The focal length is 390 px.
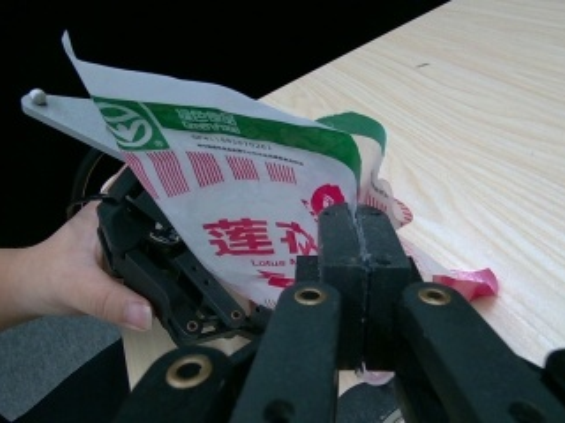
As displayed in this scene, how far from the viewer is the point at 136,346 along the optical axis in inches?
11.06

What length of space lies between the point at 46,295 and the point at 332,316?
0.738ft

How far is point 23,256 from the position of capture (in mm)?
254

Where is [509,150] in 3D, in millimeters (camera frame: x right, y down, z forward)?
(181, -49, 291)

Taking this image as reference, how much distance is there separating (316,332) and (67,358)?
50.54 inches

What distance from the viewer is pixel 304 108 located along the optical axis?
436 mm

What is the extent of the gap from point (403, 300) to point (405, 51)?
1.497 ft

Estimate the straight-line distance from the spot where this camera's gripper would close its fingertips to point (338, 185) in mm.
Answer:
22

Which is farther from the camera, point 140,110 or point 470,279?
point 470,279

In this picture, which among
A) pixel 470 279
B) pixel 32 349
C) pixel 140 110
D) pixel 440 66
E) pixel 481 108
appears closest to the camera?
pixel 140 110

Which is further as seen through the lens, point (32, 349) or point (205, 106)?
point (32, 349)

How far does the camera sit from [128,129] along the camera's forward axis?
134mm

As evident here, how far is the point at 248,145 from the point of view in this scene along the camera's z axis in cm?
12.1

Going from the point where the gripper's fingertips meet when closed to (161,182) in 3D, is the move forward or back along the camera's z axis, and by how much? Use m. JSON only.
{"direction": "forward", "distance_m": 0.032}

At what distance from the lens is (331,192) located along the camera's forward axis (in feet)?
0.425

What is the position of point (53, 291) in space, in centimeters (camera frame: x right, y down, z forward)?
(-13.0, 4.6, 23.1)

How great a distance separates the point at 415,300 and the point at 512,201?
23.4 centimetres

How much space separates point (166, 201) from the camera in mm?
150

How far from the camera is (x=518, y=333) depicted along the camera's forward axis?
0.650 ft

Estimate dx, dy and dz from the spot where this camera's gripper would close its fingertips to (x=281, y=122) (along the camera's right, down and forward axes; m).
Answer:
(-0.019, -0.032, 0.001)

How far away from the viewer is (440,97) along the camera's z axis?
0.368 metres

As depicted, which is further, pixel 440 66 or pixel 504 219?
pixel 440 66

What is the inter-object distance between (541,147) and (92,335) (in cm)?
122.3

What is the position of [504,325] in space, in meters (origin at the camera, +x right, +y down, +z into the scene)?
(0.124, 0.064, 0.204)

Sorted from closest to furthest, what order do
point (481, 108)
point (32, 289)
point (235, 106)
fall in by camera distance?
point (235, 106), point (32, 289), point (481, 108)

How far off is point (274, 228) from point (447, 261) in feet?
0.495

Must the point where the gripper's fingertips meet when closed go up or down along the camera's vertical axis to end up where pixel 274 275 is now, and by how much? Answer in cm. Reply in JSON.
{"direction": "down", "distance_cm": 2.1}
